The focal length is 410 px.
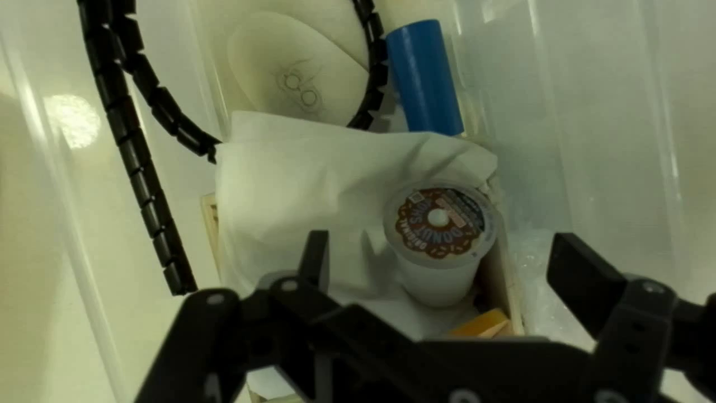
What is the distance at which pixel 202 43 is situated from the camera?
9.15 inches

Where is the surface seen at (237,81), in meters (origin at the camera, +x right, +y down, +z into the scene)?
(-0.069, -0.068, 0.231)

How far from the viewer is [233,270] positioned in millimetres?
173

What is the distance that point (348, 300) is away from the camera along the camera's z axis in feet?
0.604

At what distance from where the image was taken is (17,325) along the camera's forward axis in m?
0.257

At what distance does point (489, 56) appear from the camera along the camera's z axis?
23.8cm

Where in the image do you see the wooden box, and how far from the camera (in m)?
(500, 277), 0.190 m

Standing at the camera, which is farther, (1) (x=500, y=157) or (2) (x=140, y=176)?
(1) (x=500, y=157)

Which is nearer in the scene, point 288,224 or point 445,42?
point 288,224

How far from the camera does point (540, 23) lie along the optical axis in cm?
23.6

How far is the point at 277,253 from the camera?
176mm

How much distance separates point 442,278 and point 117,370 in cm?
22.0

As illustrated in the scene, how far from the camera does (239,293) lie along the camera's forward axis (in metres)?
0.170

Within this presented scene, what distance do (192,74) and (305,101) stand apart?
2.61 inches

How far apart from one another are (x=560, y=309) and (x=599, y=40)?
0.157 meters

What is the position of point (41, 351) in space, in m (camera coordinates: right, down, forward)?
(-0.201, 0.093, 0.259)

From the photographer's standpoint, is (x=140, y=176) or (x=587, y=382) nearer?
(x=587, y=382)

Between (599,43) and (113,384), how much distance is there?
1.189ft
